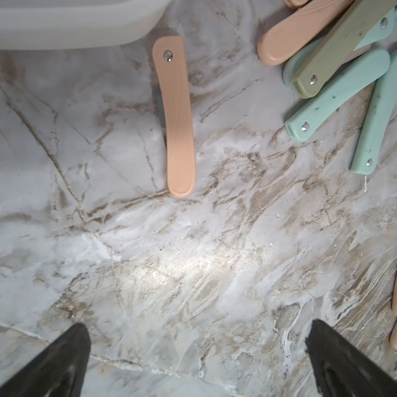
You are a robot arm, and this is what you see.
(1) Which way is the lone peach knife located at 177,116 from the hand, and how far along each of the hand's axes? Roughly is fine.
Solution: 1 inch to the left, 3 inches up and 4 inches forward from the fingertips.
